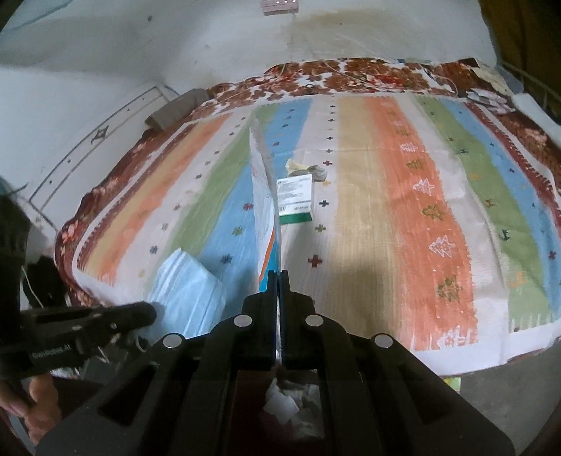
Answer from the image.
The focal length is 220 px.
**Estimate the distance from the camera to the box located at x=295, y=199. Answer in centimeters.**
About 36.9 cm.

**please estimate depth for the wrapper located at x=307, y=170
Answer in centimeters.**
About 41.3 cm.

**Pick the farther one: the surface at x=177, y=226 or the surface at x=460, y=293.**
The surface at x=177, y=226.

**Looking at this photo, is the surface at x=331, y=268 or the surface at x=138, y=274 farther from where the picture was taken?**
The surface at x=138, y=274.

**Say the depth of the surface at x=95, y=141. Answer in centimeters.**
About 81.8 cm.

